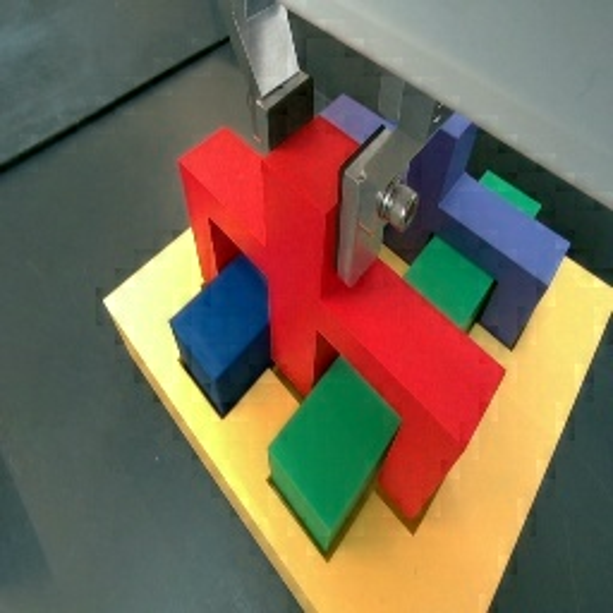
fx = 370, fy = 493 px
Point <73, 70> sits 387 mm from the camera.
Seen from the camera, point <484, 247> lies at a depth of 199 mm.
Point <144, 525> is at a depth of 221 mm.
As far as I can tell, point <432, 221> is 217 mm from the camera.
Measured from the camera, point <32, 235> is 324 mm away.
